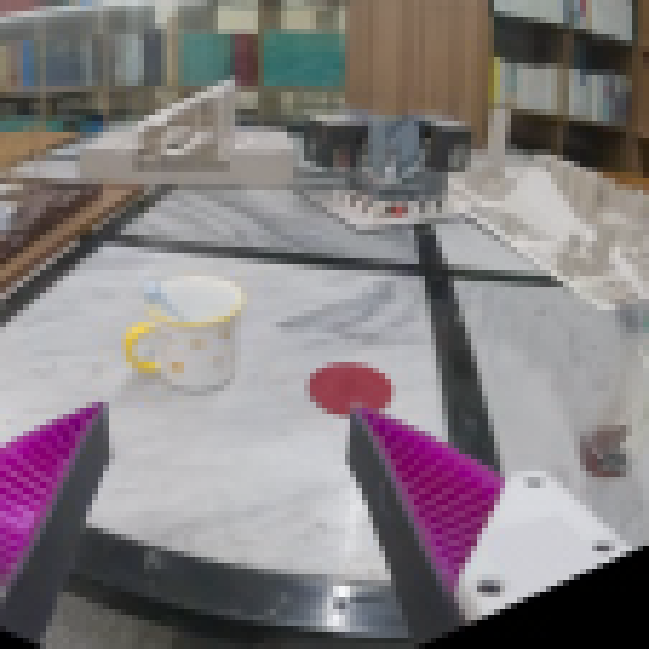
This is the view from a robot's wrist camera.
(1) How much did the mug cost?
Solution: I can't tell what the mug cost from the photo.
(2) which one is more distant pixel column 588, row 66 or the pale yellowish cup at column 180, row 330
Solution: pixel column 588, row 66
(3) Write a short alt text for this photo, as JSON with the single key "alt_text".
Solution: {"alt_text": "A gripper with two magenta-lined fingers reaches over a marble-patterned table, with shelves in the background."}
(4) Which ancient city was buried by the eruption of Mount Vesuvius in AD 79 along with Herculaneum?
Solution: Pompeii was buried by that eruption along with Herculaneum.
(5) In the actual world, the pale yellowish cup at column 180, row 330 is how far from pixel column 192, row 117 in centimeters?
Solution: 85.7
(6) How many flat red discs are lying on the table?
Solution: There is one flat red disc on the table.
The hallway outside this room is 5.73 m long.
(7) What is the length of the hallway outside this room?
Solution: The hallway outside this room is 5.73 m long.
